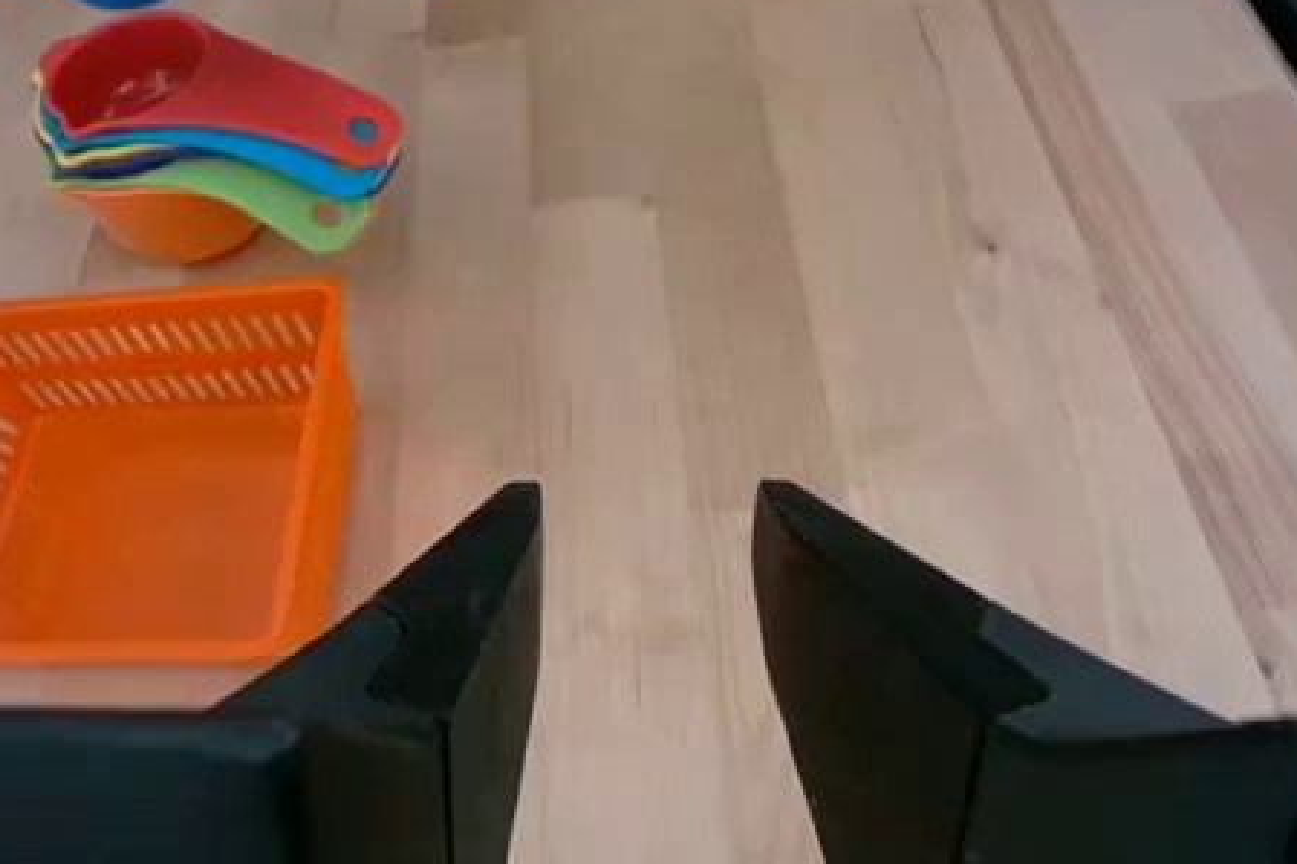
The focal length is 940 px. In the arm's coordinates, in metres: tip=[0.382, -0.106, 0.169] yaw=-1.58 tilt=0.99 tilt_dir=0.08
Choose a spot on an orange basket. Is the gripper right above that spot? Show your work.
Orange basket: pixel (82, 501)
Spot straight below the gripper: (684, 809)
Offset right in the image: about -0.199 m
Offset up in the image: about 0.100 m
Image right, in the arm's axes = (cos(yaw), sin(yaw)) = (cos(-1.58), sin(-1.58)) = (-0.009, -1.000)
Image up, in the arm's axes = (-sin(yaw), cos(yaw)) = (1.000, -0.009)
Move = offset right * image right + offset up * image up = -0.199 * (-0.009, -1.000) + 0.100 * (1.000, -0.009) = (0.102, 0.198) m
Target = tip + move = (0.382, -0.106) + (0.102, 0.198) = (0.484, 0.092) m
Distance to move = sqrt(0.102^2 + 0.198^2) = 0.223 m
Lined up (within 0.02 m)? 0.223 >= 0.02, so no
